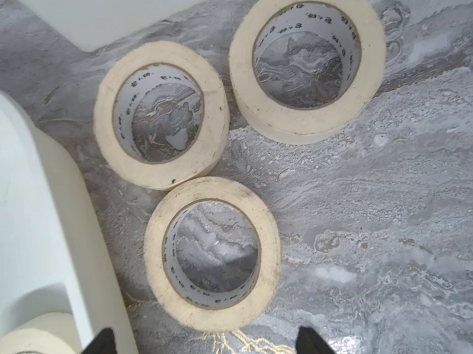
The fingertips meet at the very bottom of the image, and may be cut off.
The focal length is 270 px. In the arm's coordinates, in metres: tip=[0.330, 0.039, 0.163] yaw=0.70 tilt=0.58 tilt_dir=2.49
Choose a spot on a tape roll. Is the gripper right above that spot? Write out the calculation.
Tape roll: pixel (317, 5)
Spot straight below the gripper: (234, 268)
Gap right in the image ≈ 0.069 m
Gap up in the image ≈ 0.200 m
Image right, in the arm's axes = (cos(yaw), sin(yaw)) = (cos(0.70), sin(0.70)) = (0.765, 0.644)
Image up, in the arm's axes = (-sin(yaw), cos(yaw)) = (-0.644, 0.765)
Move = gap right × image right + gap up × image up = 0.069 × (0.765, 0.644) + 0.200 × (-0.644, 0.765) = (-0.076, 0.197) m
New position = tip + move = (0.330, 0.039) + (-0.076, 0.197) = (0.254, 0.236) m
Length of the move = √((-0.076)² + 0.197²) = 0.211 m
Lined up (within 0.02 m)? 0.211 ≥ 0.02, so no
